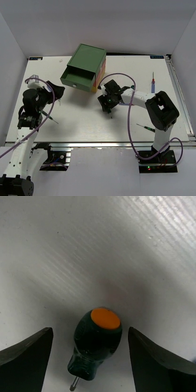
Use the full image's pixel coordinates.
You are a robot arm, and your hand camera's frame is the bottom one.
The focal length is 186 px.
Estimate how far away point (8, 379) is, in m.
0.078
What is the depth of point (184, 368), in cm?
7.3
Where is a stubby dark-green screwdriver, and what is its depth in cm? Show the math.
Position in the image: (95, 338)
Edges: (74, 342), (107, 358)
Apparent span = √((107 - 74)² + (358 - 342)²) = 37 px
Physical span ≈ 2.6 cm
Depth = focal length × physical span / apparent span = 186 × 2.6 / 37 = 13.1 cm
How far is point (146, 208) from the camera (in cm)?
11.7
